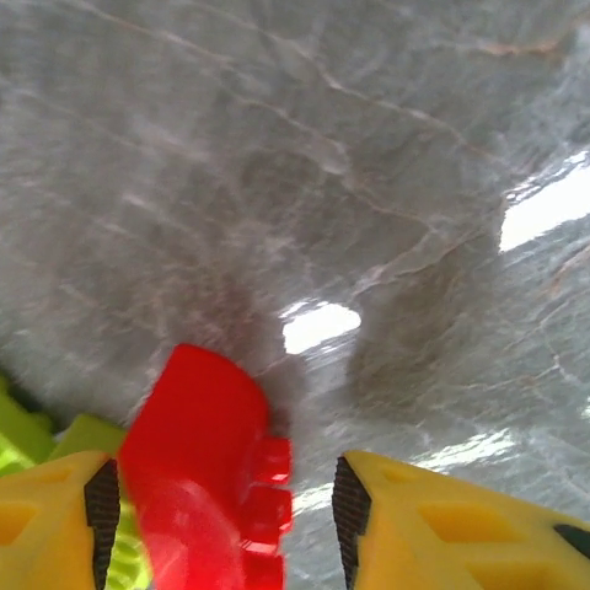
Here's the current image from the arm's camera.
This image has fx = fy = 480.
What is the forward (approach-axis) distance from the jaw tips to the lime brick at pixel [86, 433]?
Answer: 2.0 centimetres
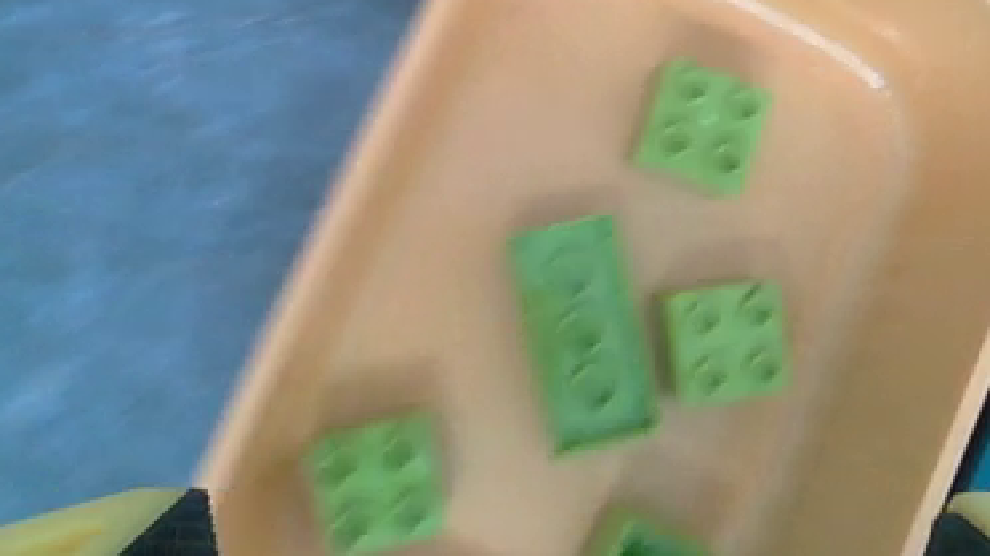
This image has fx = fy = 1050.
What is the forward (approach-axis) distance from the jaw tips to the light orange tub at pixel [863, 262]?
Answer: 20.3 centimetres
